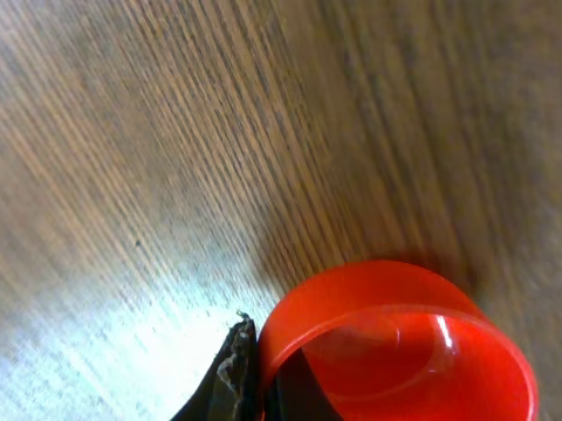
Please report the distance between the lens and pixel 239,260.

Roughly 10.3 centimetres.

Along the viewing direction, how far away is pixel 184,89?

Roughly 8.5 centimetres.

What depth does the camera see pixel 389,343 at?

Roughly 10.8 centimetres.

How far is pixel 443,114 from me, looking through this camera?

Roughly 8.5 centimetres.

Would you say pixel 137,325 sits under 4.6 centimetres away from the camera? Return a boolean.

False

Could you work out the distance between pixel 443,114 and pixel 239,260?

Roughly 6.2 centimetres.

